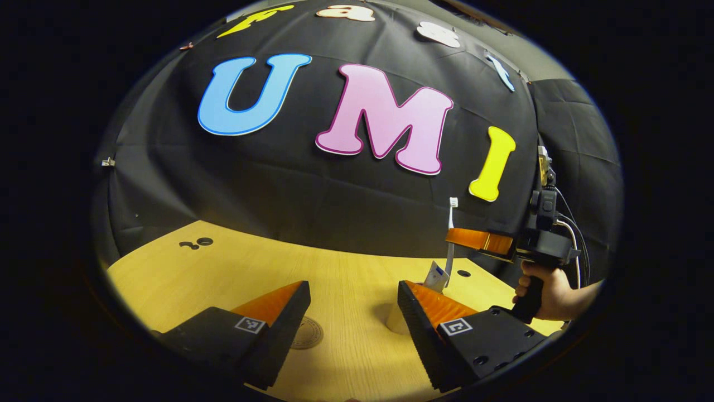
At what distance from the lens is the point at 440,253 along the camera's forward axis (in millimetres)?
590

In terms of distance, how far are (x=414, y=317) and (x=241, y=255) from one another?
1.421 ft

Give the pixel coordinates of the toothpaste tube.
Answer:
[437, 277]

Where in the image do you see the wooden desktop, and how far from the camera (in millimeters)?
(234,273), 295 millimeters

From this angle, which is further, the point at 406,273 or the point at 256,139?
the point at 406,273

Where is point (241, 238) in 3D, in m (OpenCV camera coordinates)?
(-0.345, 0.114, 0.450)

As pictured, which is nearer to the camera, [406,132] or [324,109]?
[324,109]

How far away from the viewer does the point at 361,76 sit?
0.36 m

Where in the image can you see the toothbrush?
(453, 205)

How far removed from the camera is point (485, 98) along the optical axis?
408 millimetres

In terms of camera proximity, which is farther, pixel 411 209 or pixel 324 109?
pixel 411 209

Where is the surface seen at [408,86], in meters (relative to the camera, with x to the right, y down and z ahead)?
(0.148, -0.381, 0.386)

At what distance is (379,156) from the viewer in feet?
1.45

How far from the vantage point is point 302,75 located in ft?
1.11

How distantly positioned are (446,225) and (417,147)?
12.27 inches

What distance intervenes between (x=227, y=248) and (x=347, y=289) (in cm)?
33.2

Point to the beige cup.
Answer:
[394, 321]

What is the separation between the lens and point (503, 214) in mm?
568

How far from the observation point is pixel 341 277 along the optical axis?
0.39 meters

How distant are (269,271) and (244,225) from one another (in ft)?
0.72

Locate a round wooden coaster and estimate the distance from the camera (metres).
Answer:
(307,334), 0.213 metres

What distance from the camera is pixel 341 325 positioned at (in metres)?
0.24
